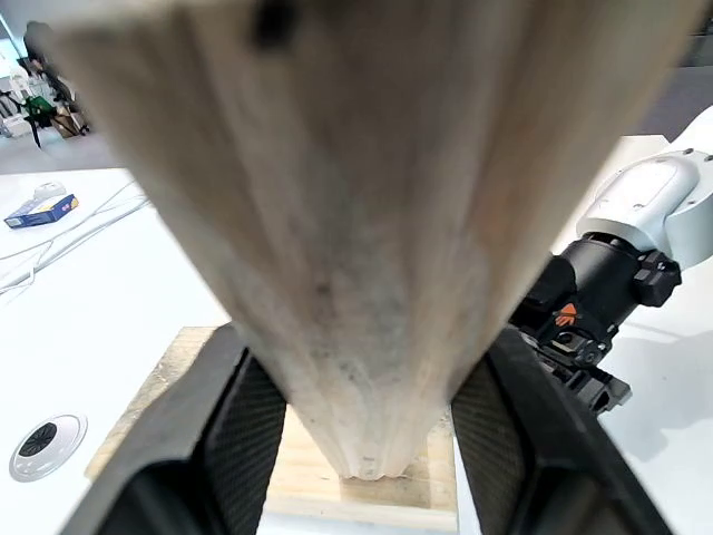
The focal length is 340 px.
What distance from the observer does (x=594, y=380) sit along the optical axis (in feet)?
0.595

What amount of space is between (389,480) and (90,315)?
34.9cm

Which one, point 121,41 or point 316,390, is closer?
point 121,41

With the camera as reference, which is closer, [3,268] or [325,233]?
[325,233]

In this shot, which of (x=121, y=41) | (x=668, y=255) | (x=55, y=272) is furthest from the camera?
(x=55, y=272)

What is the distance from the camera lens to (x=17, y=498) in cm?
20.6

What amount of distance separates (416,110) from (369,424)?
0.067 m

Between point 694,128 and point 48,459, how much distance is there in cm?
47.9

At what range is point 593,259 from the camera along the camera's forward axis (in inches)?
7.53

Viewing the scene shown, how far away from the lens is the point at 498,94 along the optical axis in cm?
3.3

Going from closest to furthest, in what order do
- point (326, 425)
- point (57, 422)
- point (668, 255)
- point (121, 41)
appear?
point (121, 41), point (326, 425), point (668, 255), point (57, 422)

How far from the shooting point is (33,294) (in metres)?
0.373

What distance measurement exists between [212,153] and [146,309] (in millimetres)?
360

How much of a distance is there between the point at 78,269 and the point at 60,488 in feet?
0.944

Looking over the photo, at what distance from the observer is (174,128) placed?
35mm

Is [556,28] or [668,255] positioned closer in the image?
[556,28]

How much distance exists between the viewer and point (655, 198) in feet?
0.614

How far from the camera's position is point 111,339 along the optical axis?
0.308m

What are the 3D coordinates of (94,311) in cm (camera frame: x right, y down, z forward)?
(-27.1, 2.1, 34.0)

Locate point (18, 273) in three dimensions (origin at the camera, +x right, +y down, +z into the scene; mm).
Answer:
(-424, -21, 411)

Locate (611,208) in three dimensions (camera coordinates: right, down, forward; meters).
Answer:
(0.145, -0.048, 0.197)

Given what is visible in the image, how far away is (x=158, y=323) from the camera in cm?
31.8

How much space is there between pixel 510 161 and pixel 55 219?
68.1cm
